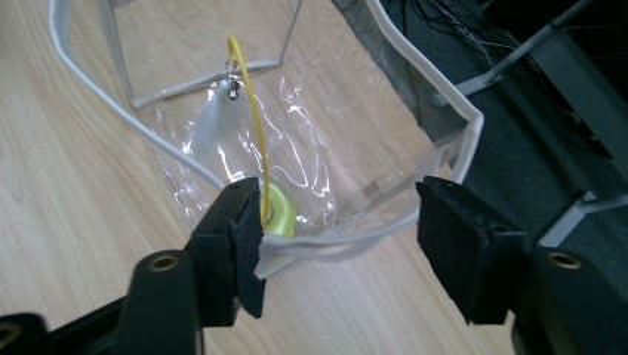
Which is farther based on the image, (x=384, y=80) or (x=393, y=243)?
(x=384, y=80)

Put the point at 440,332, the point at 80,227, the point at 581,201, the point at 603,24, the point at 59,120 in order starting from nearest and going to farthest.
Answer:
the point at 80,227 → the point at 59,120 → the point at 440,332 → the point at 603,24 → the point at 581,201

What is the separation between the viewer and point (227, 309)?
0.072 m

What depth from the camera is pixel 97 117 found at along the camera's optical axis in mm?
343

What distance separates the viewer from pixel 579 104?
1.359m

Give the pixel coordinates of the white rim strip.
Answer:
[348,238]

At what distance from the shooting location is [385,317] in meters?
0.373

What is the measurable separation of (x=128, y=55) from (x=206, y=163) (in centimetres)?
16.3

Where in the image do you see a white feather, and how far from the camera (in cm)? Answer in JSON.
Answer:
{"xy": [215, 117], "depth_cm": 38.6}

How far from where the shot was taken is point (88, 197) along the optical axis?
31.4cm

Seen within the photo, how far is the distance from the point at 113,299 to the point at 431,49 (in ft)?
5.541

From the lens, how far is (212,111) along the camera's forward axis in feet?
1.271

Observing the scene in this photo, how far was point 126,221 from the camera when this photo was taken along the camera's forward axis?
0.319 meters

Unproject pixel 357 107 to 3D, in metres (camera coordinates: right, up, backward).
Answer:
(0.064, 0.101, -0.466)

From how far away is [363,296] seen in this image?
37.2cm

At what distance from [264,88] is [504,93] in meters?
1.645

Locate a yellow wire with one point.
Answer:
(255,111)

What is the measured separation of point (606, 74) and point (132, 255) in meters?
1.727

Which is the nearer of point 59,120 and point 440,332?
point 59,120

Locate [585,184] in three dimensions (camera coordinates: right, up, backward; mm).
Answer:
(1369, -35, -1605)
